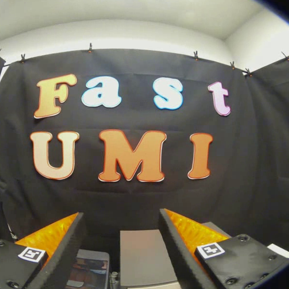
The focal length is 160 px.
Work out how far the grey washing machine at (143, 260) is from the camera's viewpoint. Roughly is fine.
324 millimeters.

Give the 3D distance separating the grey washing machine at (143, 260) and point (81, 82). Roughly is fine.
1121 millimeters.

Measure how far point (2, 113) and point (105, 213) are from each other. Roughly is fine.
1073 millimeters.

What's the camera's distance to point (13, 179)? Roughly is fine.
757 millimeters.

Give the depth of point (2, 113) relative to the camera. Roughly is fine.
756 millimeters.

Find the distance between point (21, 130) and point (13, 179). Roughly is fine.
388 millimeters.

